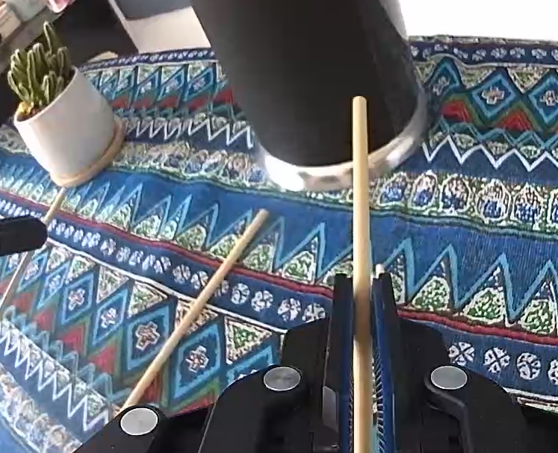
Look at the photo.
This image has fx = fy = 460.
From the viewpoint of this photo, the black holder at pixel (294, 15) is 185 millimeters away.
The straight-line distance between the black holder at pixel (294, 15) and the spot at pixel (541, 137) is 152 millimeters.
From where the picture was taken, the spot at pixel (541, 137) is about 224 millimeters away.
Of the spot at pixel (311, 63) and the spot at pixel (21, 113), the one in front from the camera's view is the spot at pixel (311, 63).
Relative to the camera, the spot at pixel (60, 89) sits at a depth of 318 millimeters.
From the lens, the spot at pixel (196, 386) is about 215 millimeters away.
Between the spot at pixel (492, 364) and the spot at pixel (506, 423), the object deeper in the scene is the spot at pixel (492, 364).
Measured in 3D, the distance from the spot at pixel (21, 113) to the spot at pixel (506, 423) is 400 millimeters.
